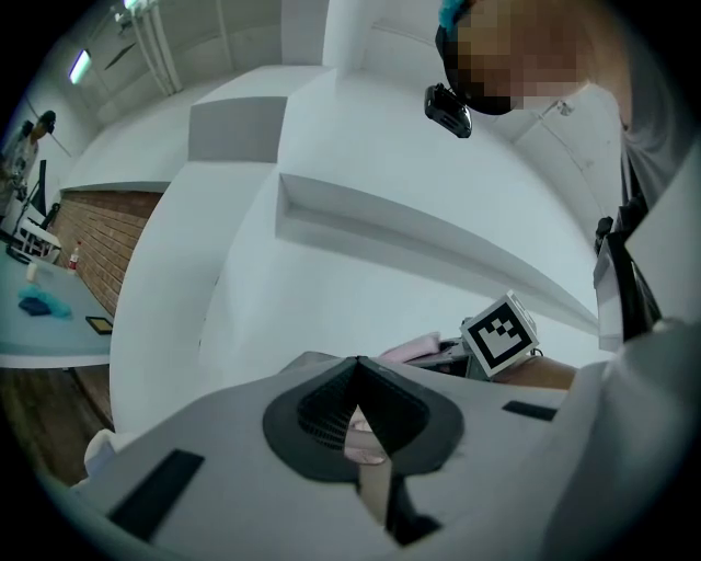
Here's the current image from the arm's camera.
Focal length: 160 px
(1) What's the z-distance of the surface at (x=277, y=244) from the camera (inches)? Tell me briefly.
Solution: Maybe 21.2 inches.
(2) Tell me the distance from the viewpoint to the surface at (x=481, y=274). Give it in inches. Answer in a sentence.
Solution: It's roughly 25.7 inches from the lens.
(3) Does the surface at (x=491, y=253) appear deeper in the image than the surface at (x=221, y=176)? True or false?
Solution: true
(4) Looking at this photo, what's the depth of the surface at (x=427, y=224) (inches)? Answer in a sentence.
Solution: I'd say 20.6 inches.
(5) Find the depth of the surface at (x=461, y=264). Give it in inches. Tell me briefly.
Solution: Somewhere near 25.4 inches.
